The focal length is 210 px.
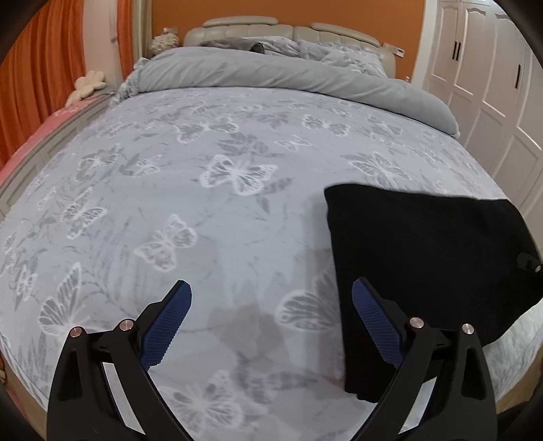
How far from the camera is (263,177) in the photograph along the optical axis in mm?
311

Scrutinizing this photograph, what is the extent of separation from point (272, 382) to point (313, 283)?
10.6cm

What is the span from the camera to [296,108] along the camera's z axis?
0.557 metres

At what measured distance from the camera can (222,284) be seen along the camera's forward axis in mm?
194

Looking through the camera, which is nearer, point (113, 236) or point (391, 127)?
point (113, 236)

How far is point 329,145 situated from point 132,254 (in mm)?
396

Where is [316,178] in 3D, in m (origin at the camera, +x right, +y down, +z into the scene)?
(0.073, -0.065, 0.316)

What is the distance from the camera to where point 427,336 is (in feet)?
0.175

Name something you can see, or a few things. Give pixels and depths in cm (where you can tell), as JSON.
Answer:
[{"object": "rolled grey duvet", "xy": [278, 76], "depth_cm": 72.4}, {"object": "headboard", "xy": [285, 32]}, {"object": "butterfly bedspread", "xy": [203, 203], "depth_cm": 26.7}, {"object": "black pants", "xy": [427, 257], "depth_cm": 18.6}]

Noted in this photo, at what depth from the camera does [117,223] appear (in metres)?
0.233

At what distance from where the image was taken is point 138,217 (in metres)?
0.242

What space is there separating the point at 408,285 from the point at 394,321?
130mm

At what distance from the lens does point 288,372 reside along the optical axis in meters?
0.141

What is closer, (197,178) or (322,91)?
(197,178)

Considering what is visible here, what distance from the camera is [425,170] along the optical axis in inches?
15.35

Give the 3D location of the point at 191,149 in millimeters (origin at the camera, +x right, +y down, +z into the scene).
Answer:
(-150, -136, 363)

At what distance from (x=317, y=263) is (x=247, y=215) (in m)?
0.103
